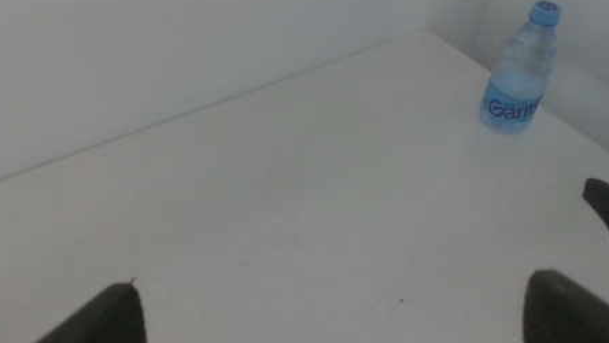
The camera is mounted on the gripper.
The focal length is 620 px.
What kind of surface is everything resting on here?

A plain, pale flat surface

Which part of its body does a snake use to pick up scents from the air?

A snake uses its tongue to collect scent particles from the air.

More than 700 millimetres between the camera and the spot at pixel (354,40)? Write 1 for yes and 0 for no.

1

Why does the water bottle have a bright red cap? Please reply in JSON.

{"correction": "The cap is blue, not red", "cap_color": "blue"}

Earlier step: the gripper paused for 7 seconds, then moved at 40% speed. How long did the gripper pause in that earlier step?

7 seconds

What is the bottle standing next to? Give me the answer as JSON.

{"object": "bottle", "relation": "next to", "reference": "pale wall"}

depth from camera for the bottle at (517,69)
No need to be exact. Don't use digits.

Seven hundred three millimetres

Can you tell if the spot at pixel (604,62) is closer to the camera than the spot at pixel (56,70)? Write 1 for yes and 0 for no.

0

